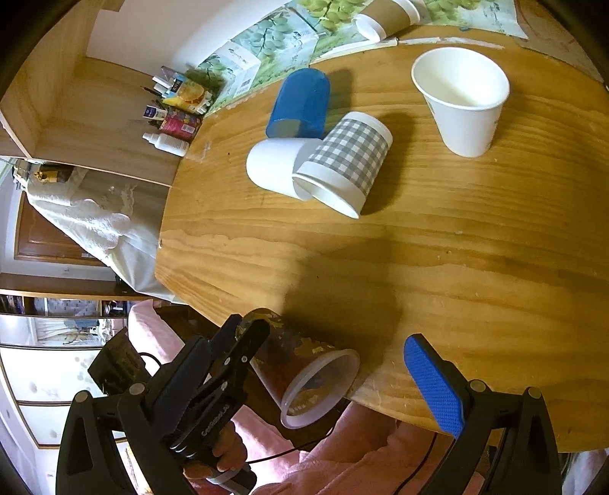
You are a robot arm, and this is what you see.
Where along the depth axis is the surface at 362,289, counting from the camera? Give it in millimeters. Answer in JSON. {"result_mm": 216}
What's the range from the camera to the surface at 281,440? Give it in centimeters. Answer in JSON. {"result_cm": 66.1}
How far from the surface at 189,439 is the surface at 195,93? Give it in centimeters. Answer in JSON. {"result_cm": 64.3}
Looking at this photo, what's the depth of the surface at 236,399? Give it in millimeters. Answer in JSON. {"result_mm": 138}
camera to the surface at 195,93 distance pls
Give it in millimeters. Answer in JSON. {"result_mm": 401}
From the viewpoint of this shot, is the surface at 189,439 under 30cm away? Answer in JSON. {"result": true}
